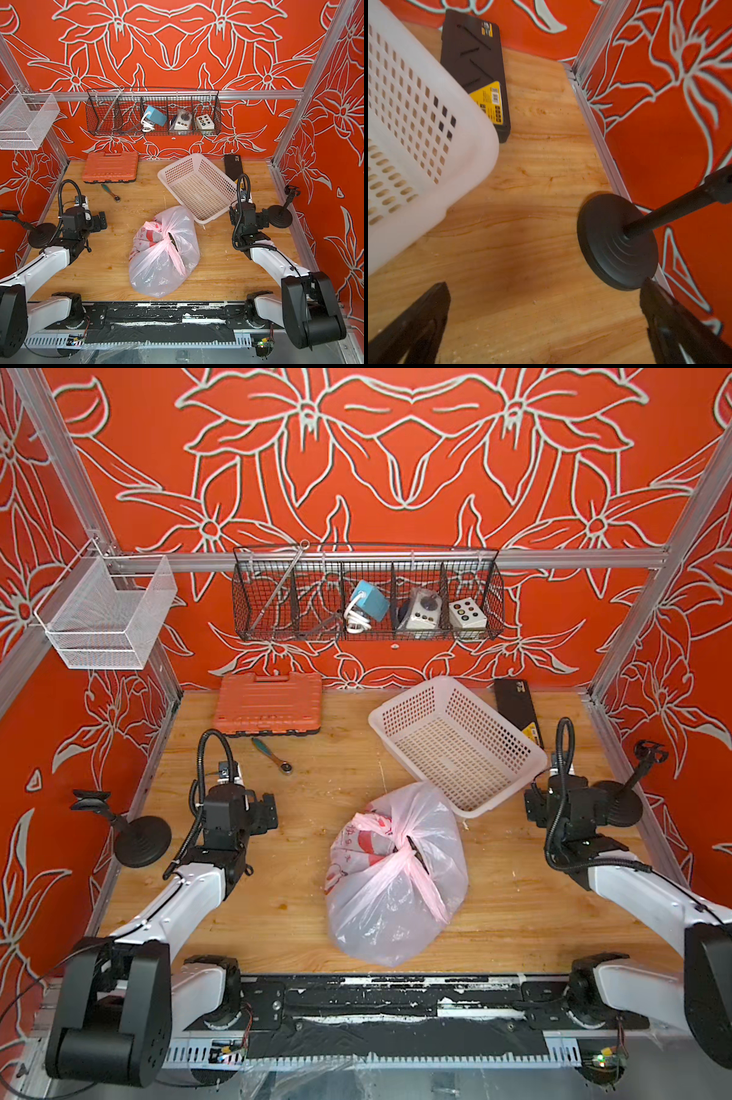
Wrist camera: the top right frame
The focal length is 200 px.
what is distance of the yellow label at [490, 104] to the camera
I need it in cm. Around 26.5 cm.
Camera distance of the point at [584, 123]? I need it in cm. Approximately 37.4 cm.
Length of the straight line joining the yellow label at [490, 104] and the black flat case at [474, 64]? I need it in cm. Around 7.7 cm, point to point.
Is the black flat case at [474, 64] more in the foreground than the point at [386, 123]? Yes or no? no
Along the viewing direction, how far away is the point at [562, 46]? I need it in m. 0.462 m or so.
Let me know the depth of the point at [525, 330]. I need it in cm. 18.6 cm, roughly.
